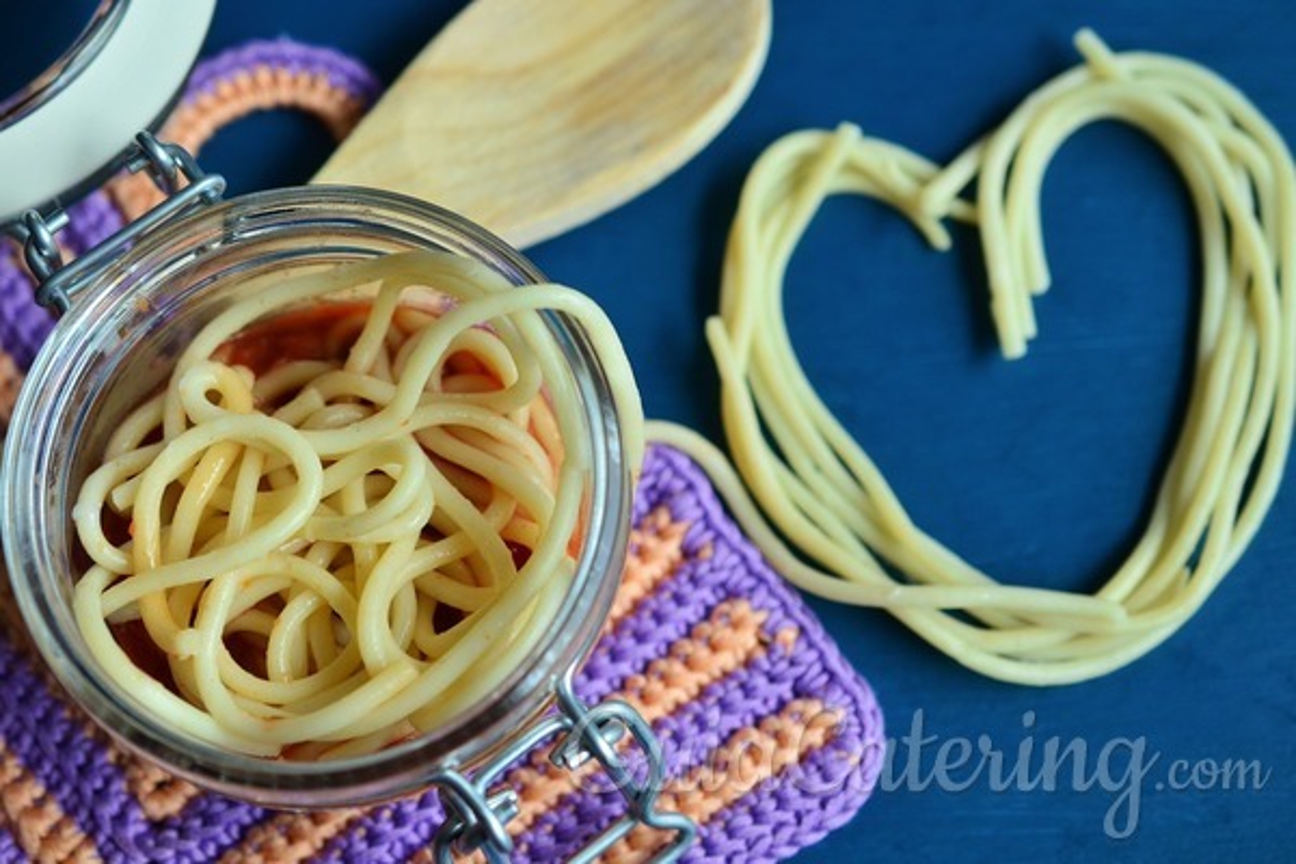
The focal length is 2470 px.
How far does the metal clamp latch at 119,243 lie from the point of view of this shot in centimetres? Leave out the unit. -> 34
From the camera, how far is pixel 3,333 in centimetres? Leave out the unit. -> 38
Which one's nearer, pixel 543,629 or pixel 789,471? -> pixel 543,629
I'd like the distance from the camera to pixel 1050,331. (Unit: centimetres) Leave out the unit. -> 40
